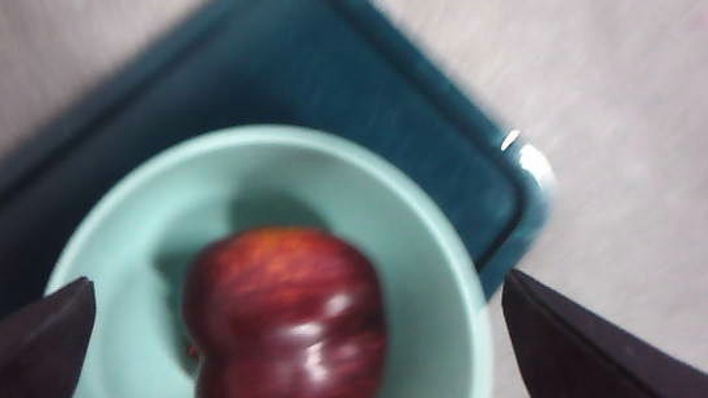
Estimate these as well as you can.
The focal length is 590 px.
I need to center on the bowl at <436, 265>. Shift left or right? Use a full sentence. Aligning the TCP with the bowl at <436, 265> requires a shift to the right.
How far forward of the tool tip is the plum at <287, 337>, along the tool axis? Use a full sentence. Only counting the approach direction, the plum at <287, 337> is forward of the fingertip plane by 1.4 inches.
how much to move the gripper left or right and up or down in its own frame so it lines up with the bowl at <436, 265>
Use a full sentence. To center the bowl at <436, 265> on the tool axis, the gripper moves 1.7 inches to the right and 1.2 inches down.
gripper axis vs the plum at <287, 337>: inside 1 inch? Nope.
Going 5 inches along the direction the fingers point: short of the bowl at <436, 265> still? Nope.
